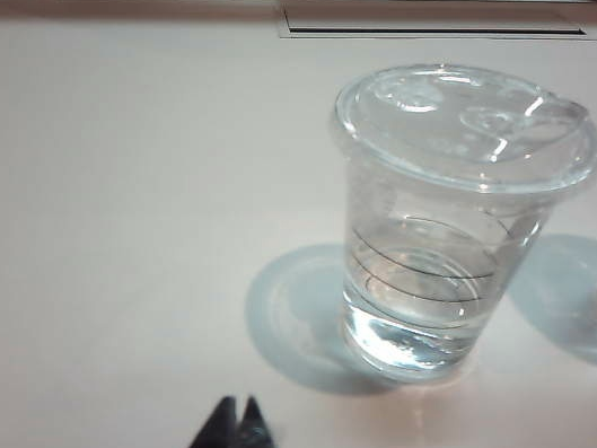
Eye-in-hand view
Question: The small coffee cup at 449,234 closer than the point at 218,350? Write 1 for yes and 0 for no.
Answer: 1

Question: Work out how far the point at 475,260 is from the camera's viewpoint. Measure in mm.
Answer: 192 millimetres

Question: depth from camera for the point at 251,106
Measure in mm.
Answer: 457 millimetres

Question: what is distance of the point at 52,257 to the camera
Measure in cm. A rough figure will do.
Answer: 30 centimetres

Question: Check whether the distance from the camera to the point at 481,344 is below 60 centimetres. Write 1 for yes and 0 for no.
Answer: 1

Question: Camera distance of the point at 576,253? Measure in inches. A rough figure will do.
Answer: 13 inches

